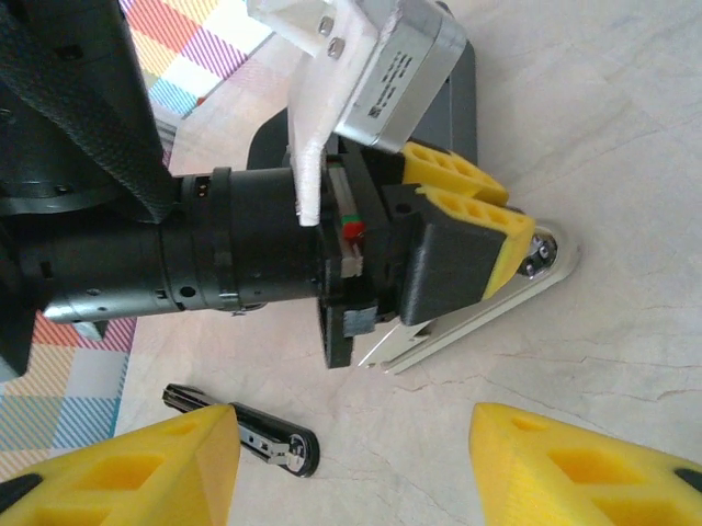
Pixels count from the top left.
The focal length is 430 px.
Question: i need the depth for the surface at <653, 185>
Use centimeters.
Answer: Roughly 21.3 centimeters.

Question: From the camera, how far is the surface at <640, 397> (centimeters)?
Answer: Roughly 19.7 centimeters.

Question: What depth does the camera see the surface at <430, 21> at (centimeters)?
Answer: Roughly 11.7 centimeters.

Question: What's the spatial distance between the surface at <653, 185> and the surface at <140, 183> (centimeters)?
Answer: Roughly 23.1 centimeters.

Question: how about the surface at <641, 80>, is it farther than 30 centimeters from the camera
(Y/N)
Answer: N.

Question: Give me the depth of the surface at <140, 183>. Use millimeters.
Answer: Roughly 132 millimeters.

